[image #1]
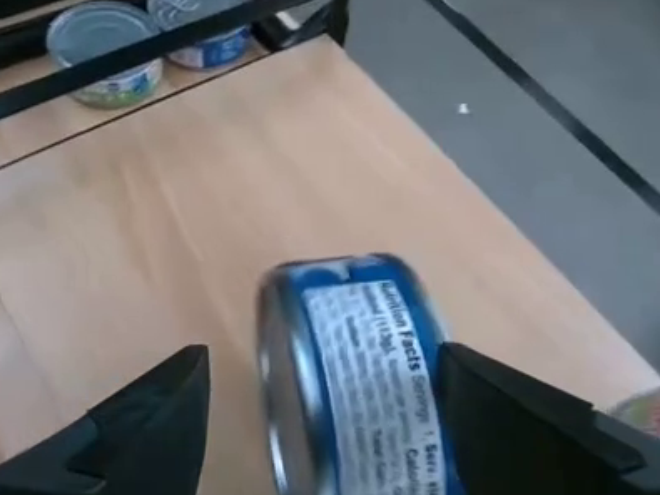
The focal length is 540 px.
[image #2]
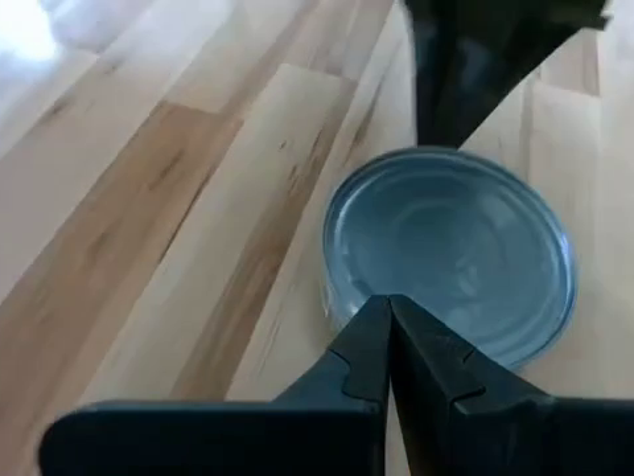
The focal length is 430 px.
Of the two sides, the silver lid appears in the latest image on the right.
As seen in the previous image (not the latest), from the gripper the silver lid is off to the left.
